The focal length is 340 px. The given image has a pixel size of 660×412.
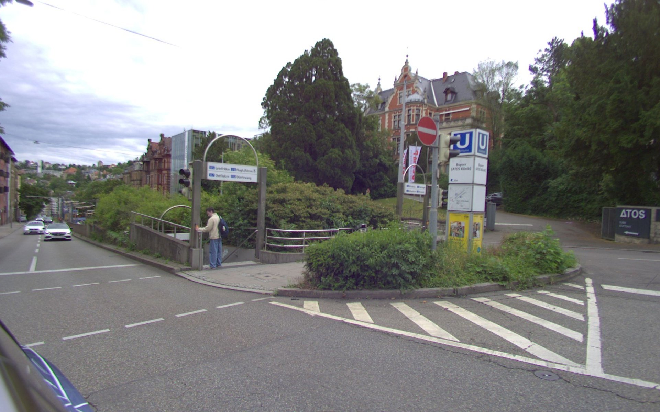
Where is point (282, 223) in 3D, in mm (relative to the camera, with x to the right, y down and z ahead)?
(-1419, 597, 11376)

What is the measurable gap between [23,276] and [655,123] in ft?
78.4

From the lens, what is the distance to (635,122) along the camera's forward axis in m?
17.0

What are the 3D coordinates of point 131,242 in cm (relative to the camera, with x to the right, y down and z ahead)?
(-874, 164, 1548)

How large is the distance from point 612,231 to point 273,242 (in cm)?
2152

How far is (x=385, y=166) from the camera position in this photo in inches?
1692

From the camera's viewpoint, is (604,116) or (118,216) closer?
(604,116)

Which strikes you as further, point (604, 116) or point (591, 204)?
point (591, 204)

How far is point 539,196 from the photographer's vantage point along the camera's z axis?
3172 centimetres

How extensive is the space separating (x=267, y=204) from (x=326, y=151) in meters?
30.1

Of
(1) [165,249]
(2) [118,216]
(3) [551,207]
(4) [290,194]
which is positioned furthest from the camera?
(3) [551,207]

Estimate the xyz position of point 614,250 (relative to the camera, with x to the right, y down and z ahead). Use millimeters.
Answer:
(12558, 1915, 14853)

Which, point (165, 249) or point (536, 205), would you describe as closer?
point (165, 249)

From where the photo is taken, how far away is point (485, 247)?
738 cm

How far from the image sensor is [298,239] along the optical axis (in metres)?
11.1

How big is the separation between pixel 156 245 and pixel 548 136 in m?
40.0

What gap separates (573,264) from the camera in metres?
7.50

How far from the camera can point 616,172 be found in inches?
819

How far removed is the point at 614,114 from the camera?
16.6 meters

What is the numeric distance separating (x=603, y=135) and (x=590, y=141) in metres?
0.87

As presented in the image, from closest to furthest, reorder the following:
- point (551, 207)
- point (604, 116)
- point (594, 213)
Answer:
point (604, 116) < point (594, 213) < point (551, 207)

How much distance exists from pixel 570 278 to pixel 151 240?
13.4 meters

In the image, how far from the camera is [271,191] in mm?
12877
